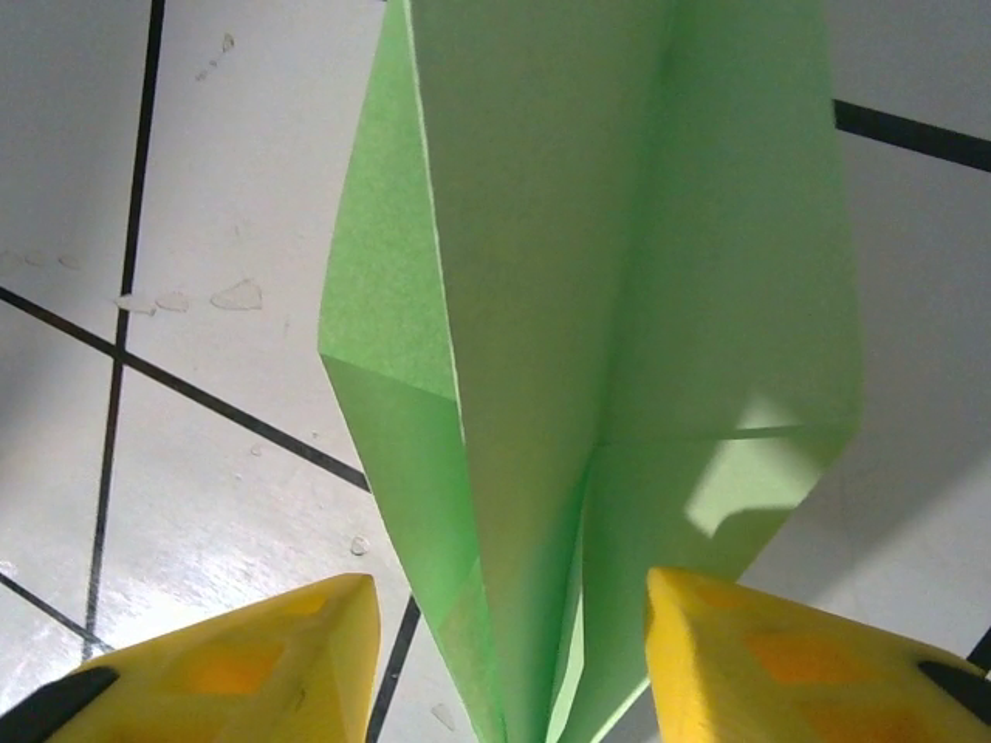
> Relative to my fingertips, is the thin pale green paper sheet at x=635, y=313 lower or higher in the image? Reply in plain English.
The thin pale green paper sheet at x=635, y=313 is higher in the image.
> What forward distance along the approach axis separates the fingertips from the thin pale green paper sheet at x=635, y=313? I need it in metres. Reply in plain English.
In the gripper's forward direction, the gap from the tips to the thin pale green paper sheet at x=635, y=313 measures 0.028m.
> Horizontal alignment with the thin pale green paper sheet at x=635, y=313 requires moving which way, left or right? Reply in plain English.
With the gripper as reference, the thin pale green paper sheet at x=635, y=313 sits to the right.
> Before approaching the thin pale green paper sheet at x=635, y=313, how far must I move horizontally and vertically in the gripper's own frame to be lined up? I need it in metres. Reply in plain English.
In the gripper's frame, pointing the fingers straight at the thin pale green paper sheet at x=635, y=313 calls for a shift of 0.021m right and 0.036m up.
